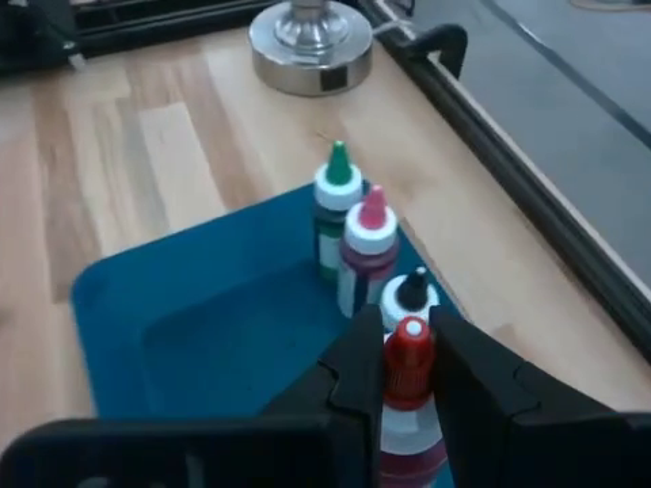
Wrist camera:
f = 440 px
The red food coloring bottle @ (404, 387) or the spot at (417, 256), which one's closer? the red food coloring bottle @ (404, 387)
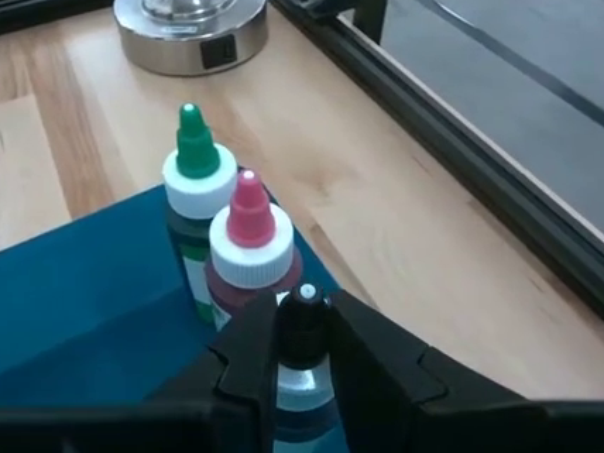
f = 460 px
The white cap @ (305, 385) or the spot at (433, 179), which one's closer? the white cap @ (305, 385)
